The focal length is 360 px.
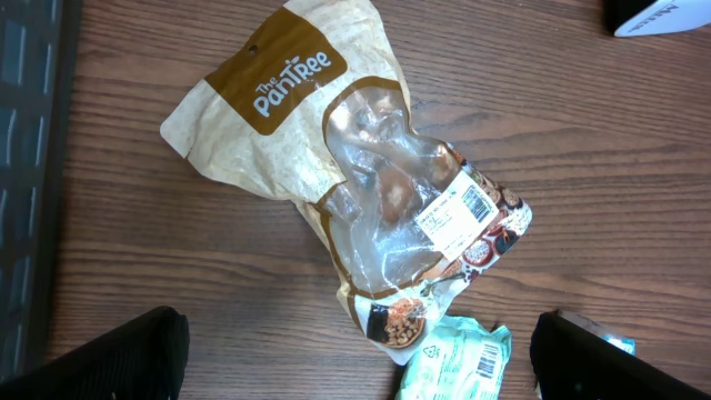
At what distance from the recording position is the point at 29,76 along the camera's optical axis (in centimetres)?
16.7

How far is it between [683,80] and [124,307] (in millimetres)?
466

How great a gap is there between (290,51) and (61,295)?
0.213 meters

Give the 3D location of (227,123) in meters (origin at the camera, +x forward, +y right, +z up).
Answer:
(0.206, -0.074, 0.044)

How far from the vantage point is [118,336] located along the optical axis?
2.94 inches

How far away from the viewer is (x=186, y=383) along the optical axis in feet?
0.816

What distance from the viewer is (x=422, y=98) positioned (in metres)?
0.263

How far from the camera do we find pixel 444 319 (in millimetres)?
270

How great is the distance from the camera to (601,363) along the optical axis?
7.0 centimetres

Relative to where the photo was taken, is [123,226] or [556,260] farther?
[556,260]

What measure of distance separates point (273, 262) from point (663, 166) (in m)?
0.330

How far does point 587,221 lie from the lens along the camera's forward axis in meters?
0.294

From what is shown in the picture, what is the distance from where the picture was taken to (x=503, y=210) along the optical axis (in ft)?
0.806

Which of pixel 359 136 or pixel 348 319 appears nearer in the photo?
pixel 359 136

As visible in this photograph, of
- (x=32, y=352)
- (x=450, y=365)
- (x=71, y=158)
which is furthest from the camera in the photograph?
(x=450, y=365)

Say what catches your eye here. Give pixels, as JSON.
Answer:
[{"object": "tan paper-and-clear-film snack bag", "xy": [357, 190]}]

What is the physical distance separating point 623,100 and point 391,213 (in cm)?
22.3

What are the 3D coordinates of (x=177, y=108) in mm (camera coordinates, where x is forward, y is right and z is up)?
(223, -112, 57)
